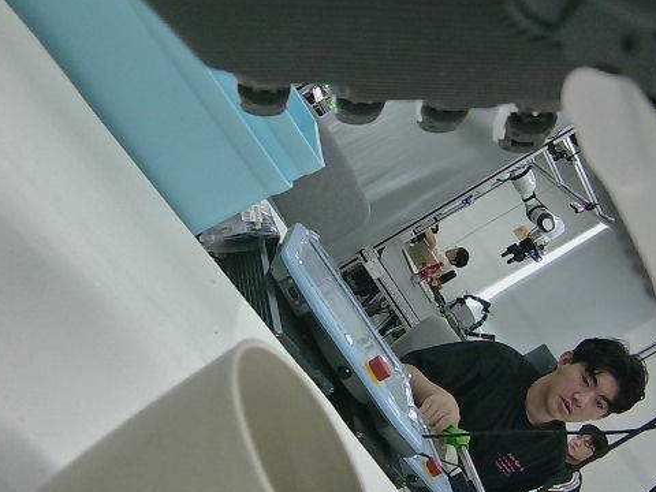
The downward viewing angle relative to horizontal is 9 degrees.
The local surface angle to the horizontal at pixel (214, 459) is 89 degrees.
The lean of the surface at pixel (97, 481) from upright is 3 degrees.
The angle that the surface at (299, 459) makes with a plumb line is 9 degrees.
